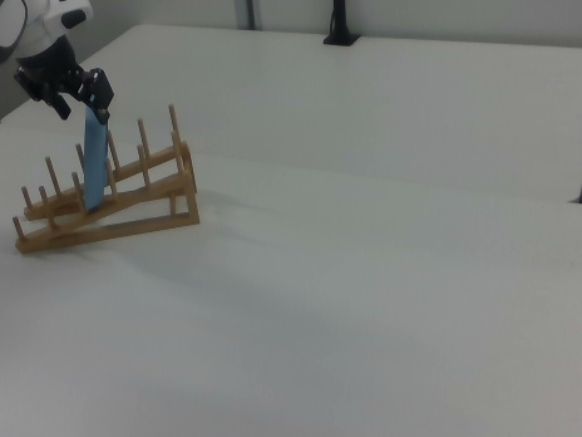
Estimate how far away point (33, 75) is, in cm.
104.8
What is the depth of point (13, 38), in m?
0.903
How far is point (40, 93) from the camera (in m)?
1.147
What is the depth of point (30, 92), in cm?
113.8
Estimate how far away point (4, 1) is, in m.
0.881
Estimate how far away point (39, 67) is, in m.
1.030
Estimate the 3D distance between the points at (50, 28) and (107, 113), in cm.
18.7
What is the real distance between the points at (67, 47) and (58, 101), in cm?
13.3
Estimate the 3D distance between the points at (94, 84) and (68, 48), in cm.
6.0
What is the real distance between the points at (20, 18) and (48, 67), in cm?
12.7
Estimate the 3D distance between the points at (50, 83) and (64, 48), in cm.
7.4
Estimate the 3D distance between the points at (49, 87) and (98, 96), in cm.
7.4
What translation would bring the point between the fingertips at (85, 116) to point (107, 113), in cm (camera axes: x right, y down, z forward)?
3.7, -0.1, -2.8
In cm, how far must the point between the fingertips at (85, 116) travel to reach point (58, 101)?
4.7
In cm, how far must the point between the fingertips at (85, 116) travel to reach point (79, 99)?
7.2
